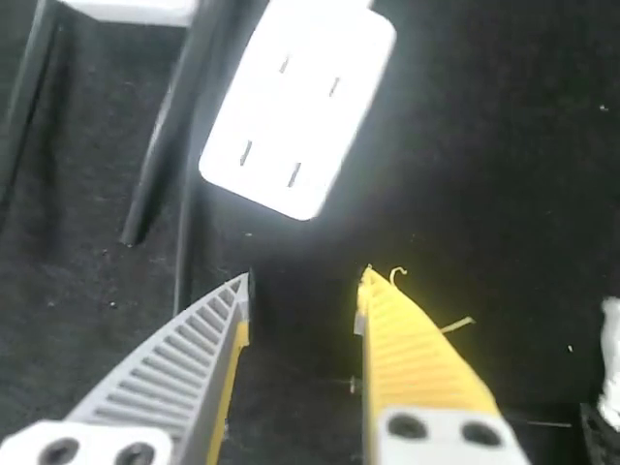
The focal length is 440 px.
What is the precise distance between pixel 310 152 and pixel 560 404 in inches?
4.44

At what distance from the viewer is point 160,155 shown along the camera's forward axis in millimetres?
112

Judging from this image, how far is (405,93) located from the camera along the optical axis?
0.121m

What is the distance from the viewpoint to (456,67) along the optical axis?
121 millimetres

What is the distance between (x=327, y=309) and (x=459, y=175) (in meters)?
0.054

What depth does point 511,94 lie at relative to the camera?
0.122m

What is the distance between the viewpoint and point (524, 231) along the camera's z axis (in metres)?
0.129

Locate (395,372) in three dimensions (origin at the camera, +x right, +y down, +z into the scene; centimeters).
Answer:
(1.9, 2.9, 8.7)

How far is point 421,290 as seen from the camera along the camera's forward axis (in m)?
0.131

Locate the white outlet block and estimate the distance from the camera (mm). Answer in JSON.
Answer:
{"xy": [295, 108], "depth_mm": 98}

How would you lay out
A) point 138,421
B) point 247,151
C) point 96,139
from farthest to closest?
point 96,139
point 247,151
point 138,421

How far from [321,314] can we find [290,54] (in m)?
0.073

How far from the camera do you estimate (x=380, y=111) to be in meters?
0.122

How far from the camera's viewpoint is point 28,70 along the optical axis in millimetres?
113

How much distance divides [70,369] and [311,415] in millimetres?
73

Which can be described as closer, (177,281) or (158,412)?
(158,412)

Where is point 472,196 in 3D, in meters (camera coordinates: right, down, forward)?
(0.050, -0.009, 0.127)

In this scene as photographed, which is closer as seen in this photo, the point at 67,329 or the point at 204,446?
the point at 204,446
